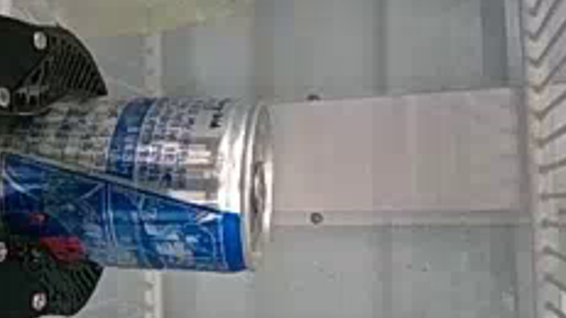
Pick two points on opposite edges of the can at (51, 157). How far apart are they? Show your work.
Actual size ≈ 4.0 cm
Edge pixels: (51, 108), (51, 248)
Size in pixels = 248 - 108 = 140 px
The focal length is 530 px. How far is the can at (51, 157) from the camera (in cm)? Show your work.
Depth = focal length * actual size / size in pixels = 530 * 4.0 / 140 = 15.1 cm
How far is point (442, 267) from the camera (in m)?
0.383
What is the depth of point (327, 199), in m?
0.392
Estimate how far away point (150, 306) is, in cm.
42.1
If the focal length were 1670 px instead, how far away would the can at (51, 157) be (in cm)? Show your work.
Depth = focal length * actual size / size in pixels = 1670 * 4.0 / 140 = 47.7 cm
